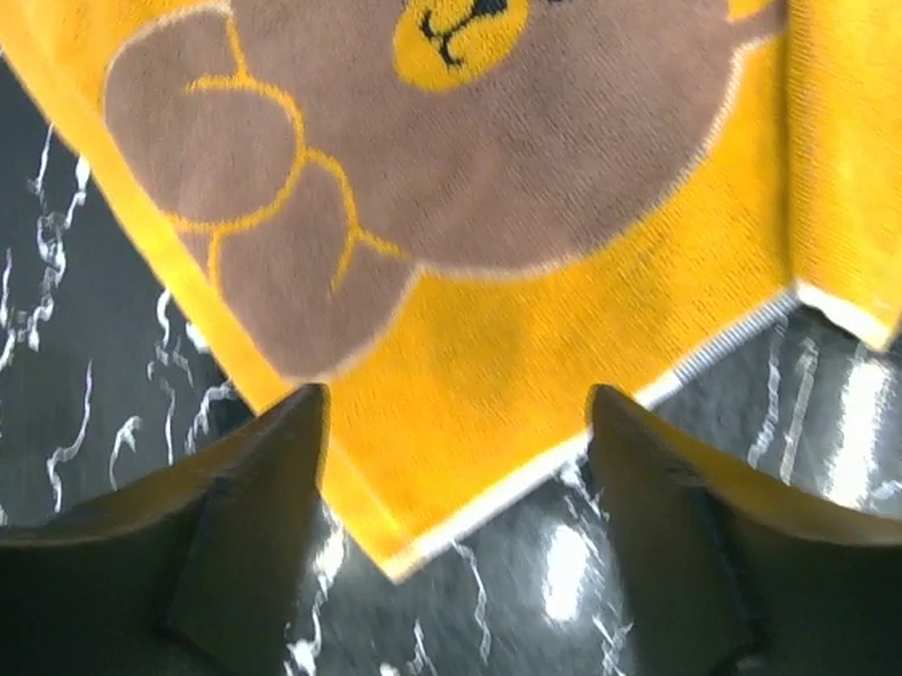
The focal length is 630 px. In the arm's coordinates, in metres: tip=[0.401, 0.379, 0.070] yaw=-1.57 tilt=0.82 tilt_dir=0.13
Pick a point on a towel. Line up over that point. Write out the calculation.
Towel: pixel (463, 177)
Going straight down, the gripper lands at: (481, 372)
Error right in the picture ≈ -0.005 m
Error up in the picture ≈ 0.061 m
Picture right, in the arm's axes = (cos(yaw), sin(yaw)) = (cos(-1.57), sin(-1.57)) = (0.001, -1.000)
Picture up, in the arm's axes = (-sin(yaw), cos(yaw)) = (1.000, 0.001)
Move = error right × picture right + error up × picture up = -0.005 × (0.001, -1.000) + 0.061 × (1.000, 0.001) = (0.061, 0.005) m
Target = tip + move = (0.401, 0.379) + (0.061, 0.005) = (0.462, 0.384) m
Distance to move = √(0.061² + 0.005²) = 0.061 m
Lined up to begin with (within 0.02 m)? 0.061 ≥ 0.02, so no
